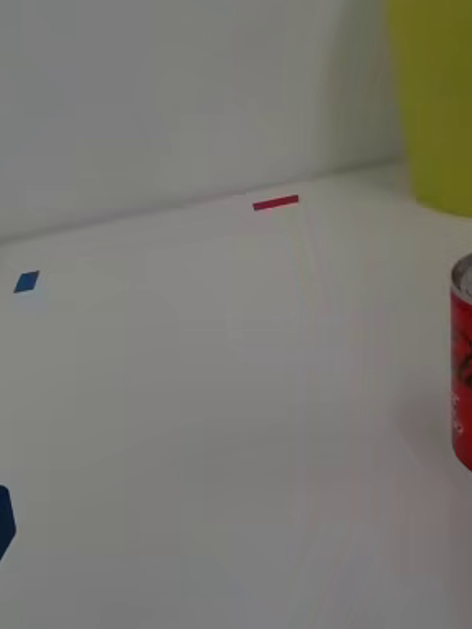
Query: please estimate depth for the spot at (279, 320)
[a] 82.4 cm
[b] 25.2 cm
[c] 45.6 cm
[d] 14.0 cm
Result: c
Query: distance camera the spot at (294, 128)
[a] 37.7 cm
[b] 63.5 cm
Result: b
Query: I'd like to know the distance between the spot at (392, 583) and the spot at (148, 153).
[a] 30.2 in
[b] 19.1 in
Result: b
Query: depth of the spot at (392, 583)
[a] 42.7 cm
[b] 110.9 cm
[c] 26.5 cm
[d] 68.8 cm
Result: c
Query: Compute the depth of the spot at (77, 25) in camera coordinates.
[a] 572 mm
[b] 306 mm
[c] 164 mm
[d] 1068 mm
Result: a
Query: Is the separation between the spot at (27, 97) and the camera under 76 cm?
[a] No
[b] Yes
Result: b
